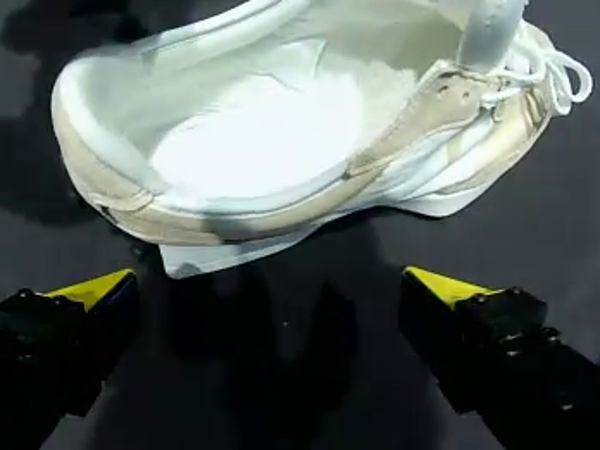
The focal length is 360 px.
Query: How far away does the surface at (x=393, y=416) sit from the point where this was shot?
Result: 18.9 cm
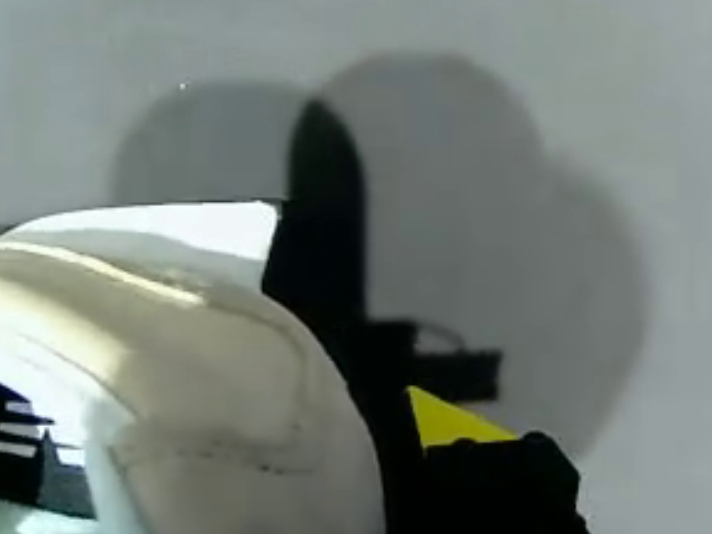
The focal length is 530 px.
Query: How far away does the surface at (x=466, y=40) sit from the point where this was shot?
Result: 13.5 cm
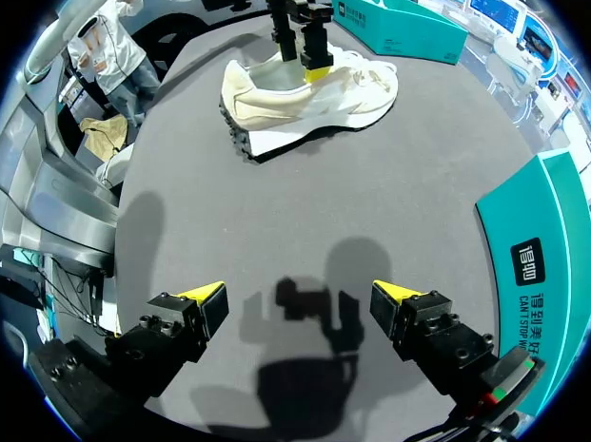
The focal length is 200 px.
Query: How far away does the shoe located at (x=305, y=100) sit from the point where this was shot?
Result: 20.3 cm
